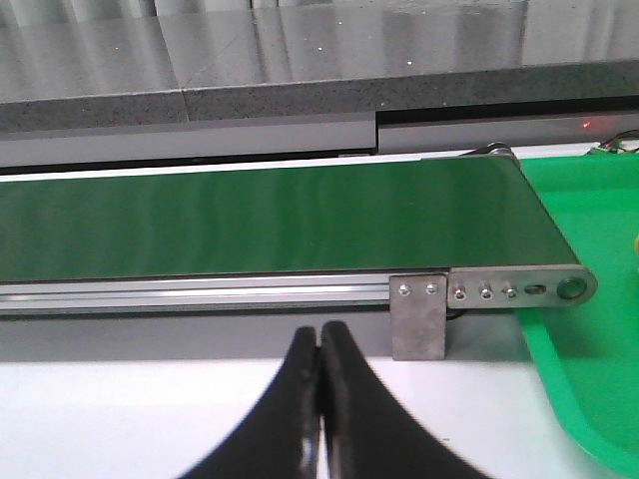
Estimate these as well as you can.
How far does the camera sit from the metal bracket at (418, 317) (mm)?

305

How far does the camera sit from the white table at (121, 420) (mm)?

312

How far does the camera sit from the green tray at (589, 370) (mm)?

299

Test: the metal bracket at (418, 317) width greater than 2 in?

No

